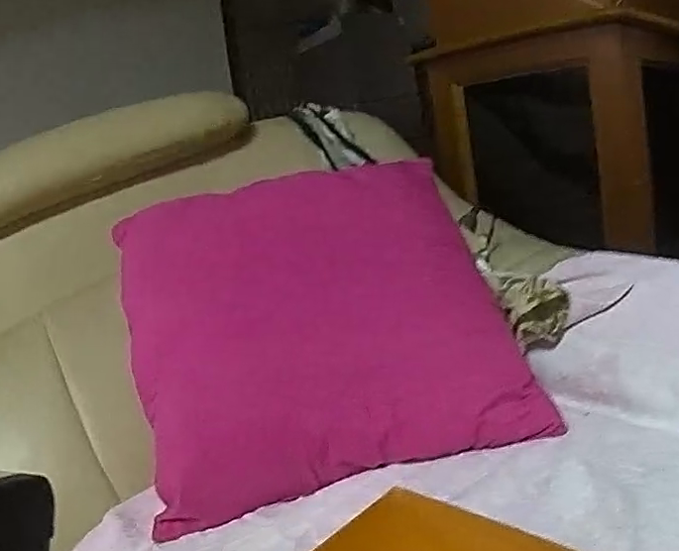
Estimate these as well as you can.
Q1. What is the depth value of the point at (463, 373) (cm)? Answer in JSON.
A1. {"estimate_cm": 53.9}

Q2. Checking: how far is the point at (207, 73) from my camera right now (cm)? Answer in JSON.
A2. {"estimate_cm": 426.7}

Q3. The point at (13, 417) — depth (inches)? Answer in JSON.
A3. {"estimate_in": 23.0}

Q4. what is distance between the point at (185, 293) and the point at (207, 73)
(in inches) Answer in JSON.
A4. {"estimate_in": 160.4}

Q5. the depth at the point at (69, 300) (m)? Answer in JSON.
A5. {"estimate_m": 0.692}

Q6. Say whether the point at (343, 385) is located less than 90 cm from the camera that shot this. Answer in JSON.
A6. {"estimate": true}

